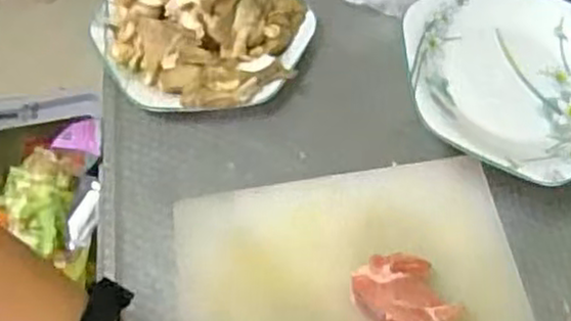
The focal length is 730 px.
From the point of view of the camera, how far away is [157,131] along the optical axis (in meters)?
0.691

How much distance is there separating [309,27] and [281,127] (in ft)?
0.354

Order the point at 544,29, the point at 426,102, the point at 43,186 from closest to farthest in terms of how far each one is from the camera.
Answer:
the point at 426,102 < the point at 544,29 < the point at 43,186

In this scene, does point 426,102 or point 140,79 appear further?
point 140,79

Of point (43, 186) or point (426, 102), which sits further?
point (43, 186)

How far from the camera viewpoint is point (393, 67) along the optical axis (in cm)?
71.3

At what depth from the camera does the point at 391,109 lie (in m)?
0.685

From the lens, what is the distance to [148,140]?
27.06 inches

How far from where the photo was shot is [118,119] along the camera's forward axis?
0.689 metres

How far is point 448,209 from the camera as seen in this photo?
616mm

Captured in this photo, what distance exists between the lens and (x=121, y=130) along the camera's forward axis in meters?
0.687

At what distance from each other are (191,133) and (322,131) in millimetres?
122

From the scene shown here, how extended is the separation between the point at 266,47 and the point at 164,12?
101mm

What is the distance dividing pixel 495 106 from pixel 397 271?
6.41 inches

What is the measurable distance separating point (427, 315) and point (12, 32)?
6.371 feet

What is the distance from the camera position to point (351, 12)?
0.769 metres

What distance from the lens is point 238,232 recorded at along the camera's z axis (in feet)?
2.064

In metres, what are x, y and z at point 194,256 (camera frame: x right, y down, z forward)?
(-0.073, 0.077, 0.626)

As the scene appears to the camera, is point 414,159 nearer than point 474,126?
No

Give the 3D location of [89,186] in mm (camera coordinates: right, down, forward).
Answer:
(-202, 25, 791)

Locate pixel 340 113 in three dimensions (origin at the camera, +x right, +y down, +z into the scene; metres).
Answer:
(0.052, -0.045, 0.691)

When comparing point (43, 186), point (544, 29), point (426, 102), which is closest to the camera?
point (426, 102)

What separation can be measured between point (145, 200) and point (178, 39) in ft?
0.479
